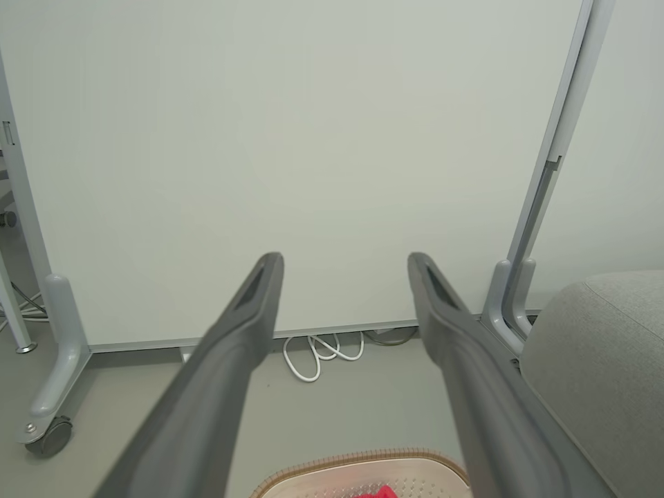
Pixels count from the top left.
Depth estimate for the point at column 151, row 97, please. Use a full sentence.
Answer: The point at column 151, row 97 lies at roughly 53.0 cm from the camera.
depth check: the point at column 317, row 69 vs the point at column 359, row 170, which is farther
Use a full sentence.
Answer: Comparing the point at column 359, row 170 and the point at column 317, row 69, the more distant object is the point at column 359, row 170.
how about the point at column 284, row 382, is it farther than 40 cm from the camera
True or false?
Answer: true
How far is the point at column 159, row 382 from me, looking through this camera? Use a full sentence.
Answer: The scene depth at the point at column 159, row 382 is 72.9 cm.
What's the 3D distance the point at column 284, row 382 to the point at column 238, row 270? Use a full sentence.
Answer: A straight line from the point at column 284, row 382 to the point at column 238, row 270 would be 27.0 cm long.
How far away from the viewer does the point at column 238, row 270 sit? Use a full sentence.
Answer: In this image, the depth of the point at column 238, row 270 is roughly 68.7 cm.
